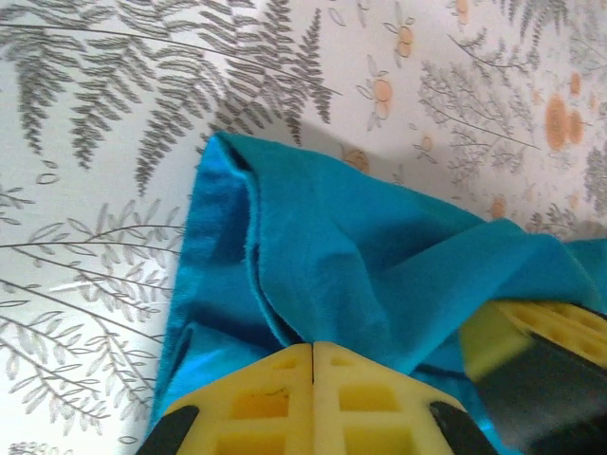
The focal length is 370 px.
**Range to pixel <286, 67>?**
153 mm from the camera.

**Distance of pixel <174, 200> from the lens?**
Its depth is about 129 mm.

**Which of these is closer to the viewer: pixel <384, 93> or pixel <96, 203>?**
Pixel <96, 203>.

**Is pixel <393, 48> at a shallower depth than pixel <73, 174>? Yes or no?**
no

